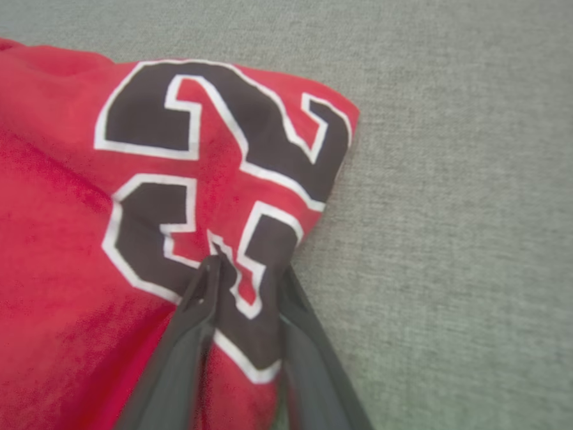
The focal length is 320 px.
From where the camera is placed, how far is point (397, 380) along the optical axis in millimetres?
79

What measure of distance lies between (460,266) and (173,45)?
15.2 centimetres

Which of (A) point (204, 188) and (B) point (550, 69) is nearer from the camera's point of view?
(A) point (204, 188)

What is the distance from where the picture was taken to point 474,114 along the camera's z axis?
0.390 feet

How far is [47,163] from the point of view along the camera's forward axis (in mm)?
84

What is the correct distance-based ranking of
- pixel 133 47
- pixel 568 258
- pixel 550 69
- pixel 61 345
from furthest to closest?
1. pixel 133 47
2. pixel 550 69
3. pixel 568 258
4. pixel 61 345

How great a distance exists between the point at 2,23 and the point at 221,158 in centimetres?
22.9

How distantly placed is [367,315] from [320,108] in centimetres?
6.0

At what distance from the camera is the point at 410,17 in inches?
5.92

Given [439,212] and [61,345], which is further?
[439,212]

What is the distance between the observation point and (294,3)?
163mm

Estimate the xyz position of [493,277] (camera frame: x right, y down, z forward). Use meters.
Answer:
(0.055, 0.017, 0.091)

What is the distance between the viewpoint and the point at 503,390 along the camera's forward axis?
7.8 cm

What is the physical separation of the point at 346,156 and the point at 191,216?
5.7 cm

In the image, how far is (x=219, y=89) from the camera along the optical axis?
8.4 centimetres

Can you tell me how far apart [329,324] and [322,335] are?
0.017 metres

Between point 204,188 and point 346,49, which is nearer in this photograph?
point 204,188

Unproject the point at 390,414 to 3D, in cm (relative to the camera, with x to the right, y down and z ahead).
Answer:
(2.5, 4.8, 7.6)

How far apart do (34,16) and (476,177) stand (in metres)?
0.263

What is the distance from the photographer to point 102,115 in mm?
80

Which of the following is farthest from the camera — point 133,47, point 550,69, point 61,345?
point 133,47

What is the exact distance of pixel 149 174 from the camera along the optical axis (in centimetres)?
8.2

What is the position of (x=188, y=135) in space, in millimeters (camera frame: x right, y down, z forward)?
(-26, -21, 82)
